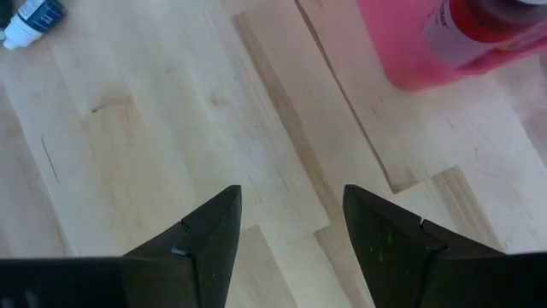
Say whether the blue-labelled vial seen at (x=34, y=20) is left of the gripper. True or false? True.
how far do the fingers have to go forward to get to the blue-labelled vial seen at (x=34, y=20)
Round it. Approximately 5 in.
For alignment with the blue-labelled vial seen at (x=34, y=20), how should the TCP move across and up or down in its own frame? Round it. 7 in to the left / 3 in up.
